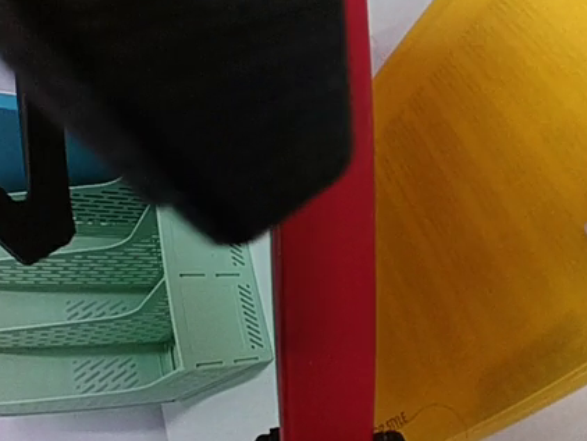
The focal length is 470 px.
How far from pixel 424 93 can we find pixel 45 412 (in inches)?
20.31

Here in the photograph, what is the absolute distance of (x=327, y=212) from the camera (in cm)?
8.5

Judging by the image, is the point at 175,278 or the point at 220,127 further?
the point at 175,278

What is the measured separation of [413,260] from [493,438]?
0.12m

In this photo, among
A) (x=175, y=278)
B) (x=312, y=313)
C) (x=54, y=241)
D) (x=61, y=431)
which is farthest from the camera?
(x=61, y=431)

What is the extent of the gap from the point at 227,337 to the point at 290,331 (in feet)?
1.10

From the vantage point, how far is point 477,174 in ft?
0.81

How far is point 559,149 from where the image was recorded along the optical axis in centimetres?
20.7

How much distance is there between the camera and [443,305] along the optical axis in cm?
26.0

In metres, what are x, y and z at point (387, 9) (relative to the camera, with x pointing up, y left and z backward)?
(0.155, -0.067, -0.318)

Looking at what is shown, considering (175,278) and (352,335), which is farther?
(175,278)

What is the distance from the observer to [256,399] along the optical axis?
0.43 m

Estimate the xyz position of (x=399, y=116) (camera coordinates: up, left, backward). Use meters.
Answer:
(0.068, -0.069, -0.300)

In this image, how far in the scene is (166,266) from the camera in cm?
39.9

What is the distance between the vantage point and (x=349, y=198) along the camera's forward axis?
0.09 m

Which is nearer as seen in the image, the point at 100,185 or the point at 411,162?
the point at 411,162

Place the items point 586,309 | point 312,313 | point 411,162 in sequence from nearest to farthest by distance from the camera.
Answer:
point 312,313 < point 586,309 < point 411,162

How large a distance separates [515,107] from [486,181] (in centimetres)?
4.4

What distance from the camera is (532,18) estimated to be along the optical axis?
219mm

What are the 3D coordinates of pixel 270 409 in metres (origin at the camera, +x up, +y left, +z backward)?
(-0.175, 0.023, -0.416)

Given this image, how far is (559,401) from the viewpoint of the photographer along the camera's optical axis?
0.20m

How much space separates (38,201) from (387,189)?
23.5 centimetres

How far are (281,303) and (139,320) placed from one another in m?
0.47
